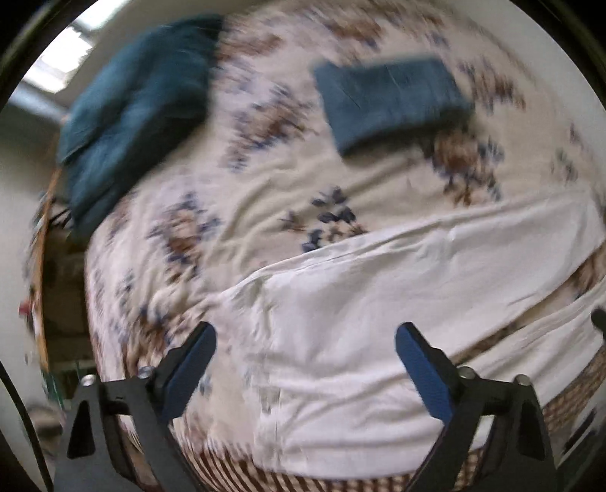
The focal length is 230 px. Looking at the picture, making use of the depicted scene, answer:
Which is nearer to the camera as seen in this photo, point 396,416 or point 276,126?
point 396,416

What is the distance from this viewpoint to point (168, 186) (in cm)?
46.2

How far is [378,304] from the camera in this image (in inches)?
11.85

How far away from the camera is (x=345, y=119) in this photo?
1.060 feet

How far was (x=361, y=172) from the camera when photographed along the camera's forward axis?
338 mm

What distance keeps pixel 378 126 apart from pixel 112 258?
72.3 centimetres

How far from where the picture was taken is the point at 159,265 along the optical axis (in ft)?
1.371

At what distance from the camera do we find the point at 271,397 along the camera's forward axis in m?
0.311

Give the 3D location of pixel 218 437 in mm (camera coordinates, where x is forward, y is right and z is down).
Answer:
(301, -159, 354)

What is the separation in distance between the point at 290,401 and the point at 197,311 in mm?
224

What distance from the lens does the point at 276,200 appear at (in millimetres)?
365

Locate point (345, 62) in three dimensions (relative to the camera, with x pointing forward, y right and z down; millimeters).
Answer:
(380, 89, -399)

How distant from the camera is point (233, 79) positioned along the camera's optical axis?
0.478 metres

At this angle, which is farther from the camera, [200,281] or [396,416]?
[200,281]

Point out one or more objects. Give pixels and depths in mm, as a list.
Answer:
- floral bedsheet [265,181]: 375 mm
- folded dark teal garment [394,102]: 301 mm

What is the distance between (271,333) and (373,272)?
0.178m

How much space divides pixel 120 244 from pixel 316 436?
25.39 inches

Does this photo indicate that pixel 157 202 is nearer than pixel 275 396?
No
